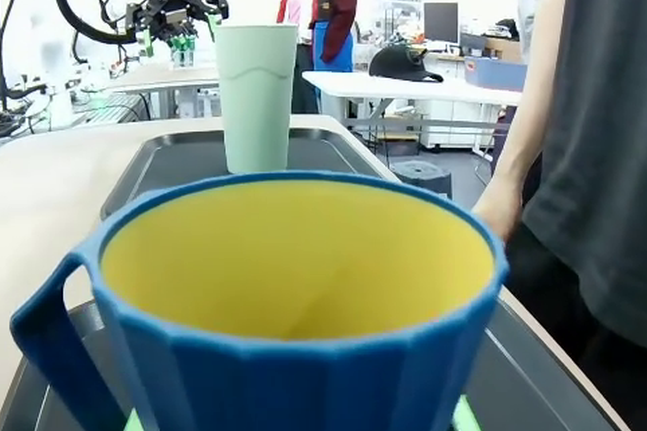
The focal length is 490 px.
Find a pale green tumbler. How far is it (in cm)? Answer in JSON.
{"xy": [254, 53], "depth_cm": 43.9}
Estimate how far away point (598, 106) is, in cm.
34.4
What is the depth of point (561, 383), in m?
0.215
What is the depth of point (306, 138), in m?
0.664
